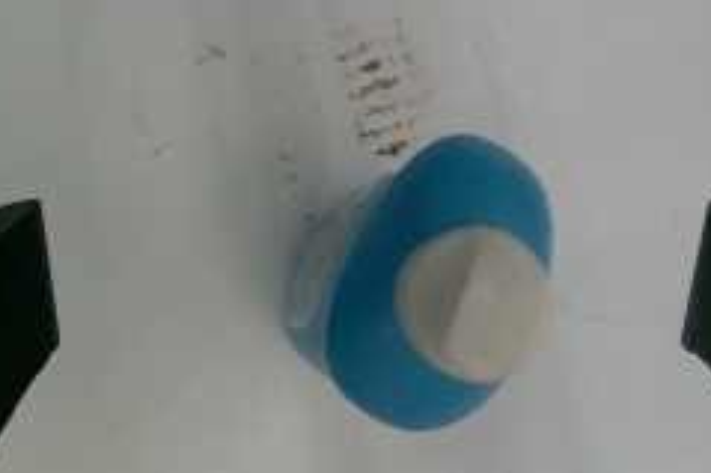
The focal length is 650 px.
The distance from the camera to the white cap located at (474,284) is thirteen centimetres.
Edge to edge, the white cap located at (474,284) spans three centimetres.
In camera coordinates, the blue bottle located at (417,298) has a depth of fourteen centimetres.
